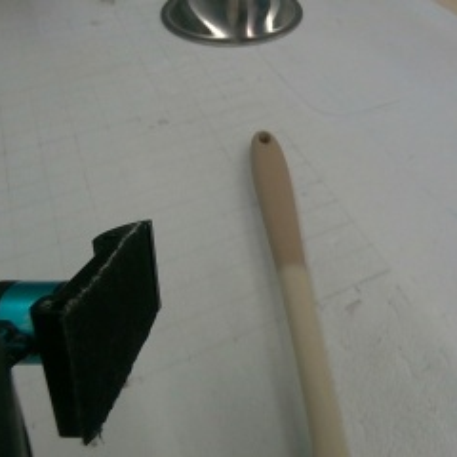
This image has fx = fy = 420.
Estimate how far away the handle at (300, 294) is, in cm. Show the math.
Actual size: about 1.6 cm
Endpoints: (282, 298), (312, 292)
Size in the image = sqrt((312 - 282)^2 + (298 - 292)^2) = 31 px
Depth = focal length * actual size / size in the image = 420 * 1.6 / 31 = 21.7 cm
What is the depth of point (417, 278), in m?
0.230
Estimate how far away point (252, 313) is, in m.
0.215
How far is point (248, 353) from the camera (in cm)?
20.1
